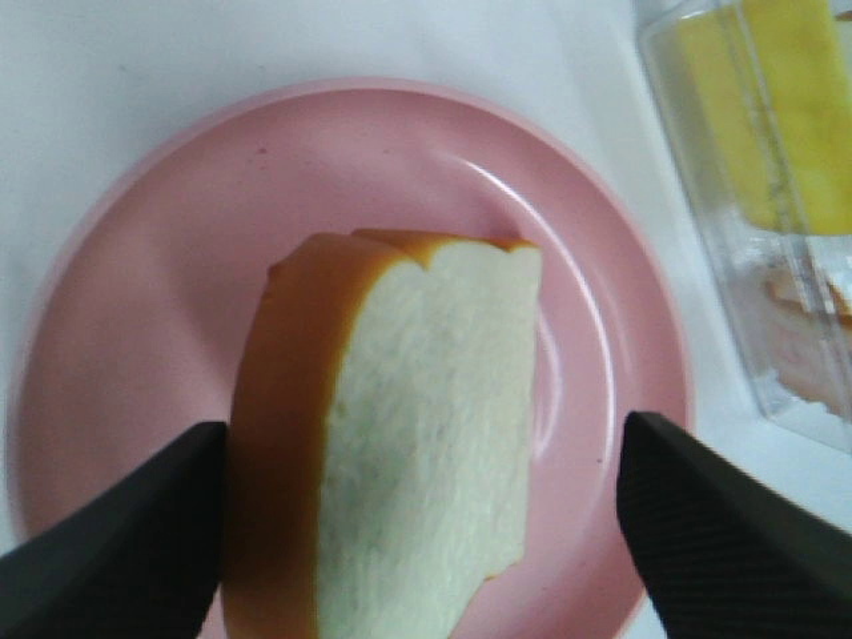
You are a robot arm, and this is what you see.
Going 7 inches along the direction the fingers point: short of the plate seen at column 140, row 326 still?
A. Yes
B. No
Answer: B.
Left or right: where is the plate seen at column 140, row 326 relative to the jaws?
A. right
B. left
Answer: B.
